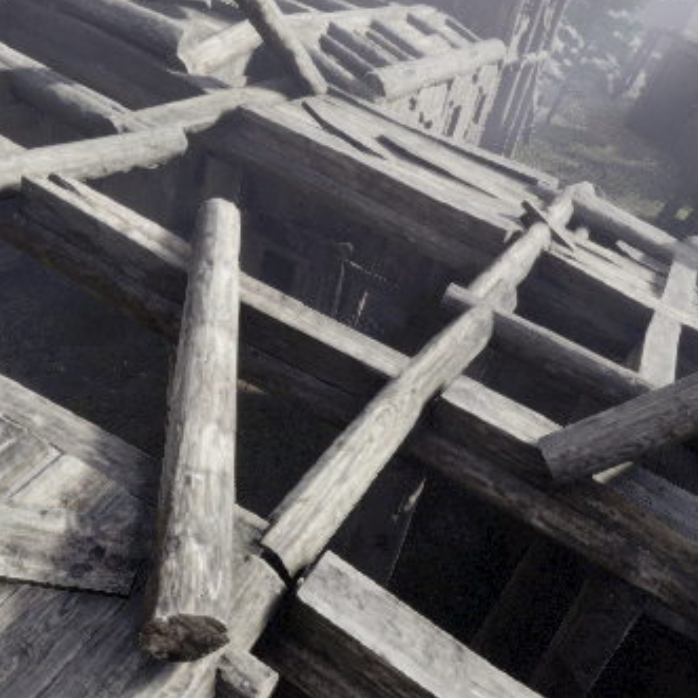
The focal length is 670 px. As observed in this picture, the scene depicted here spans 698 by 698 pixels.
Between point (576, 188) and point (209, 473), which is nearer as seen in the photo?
point (209, 473)

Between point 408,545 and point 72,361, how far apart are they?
7224 mm

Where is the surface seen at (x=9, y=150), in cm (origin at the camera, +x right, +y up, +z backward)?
(-341, 195, -730)

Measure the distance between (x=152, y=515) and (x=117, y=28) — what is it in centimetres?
931

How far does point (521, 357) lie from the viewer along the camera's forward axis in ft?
23.3

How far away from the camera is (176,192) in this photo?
11767mm

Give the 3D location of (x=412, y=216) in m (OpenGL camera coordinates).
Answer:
(0.90, 1.79, -9.60)

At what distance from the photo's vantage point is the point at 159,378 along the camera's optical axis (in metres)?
13.5

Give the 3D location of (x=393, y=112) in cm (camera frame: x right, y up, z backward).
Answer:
(79, 397, -1210)

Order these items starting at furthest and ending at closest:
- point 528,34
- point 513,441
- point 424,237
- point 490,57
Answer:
1. point 528,34
2. point 490,57
3. point 424,237
4. point 513,441

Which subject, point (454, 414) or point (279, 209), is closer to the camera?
point (454, 414)

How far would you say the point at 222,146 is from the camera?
34.7 feet

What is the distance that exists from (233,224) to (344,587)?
3940mm

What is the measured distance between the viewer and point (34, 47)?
11.7 metres

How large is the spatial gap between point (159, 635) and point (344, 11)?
14841 mm

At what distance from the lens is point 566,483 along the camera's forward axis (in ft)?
17.4

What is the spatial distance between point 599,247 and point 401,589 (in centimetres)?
622

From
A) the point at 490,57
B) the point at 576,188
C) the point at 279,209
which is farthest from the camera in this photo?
the point at 490,57

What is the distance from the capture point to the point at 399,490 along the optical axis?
6.35 m

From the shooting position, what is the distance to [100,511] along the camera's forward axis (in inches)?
159

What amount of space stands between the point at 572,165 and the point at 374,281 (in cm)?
2378

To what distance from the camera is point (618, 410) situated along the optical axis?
5.21m

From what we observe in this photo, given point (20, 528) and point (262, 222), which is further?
point (262, 222)
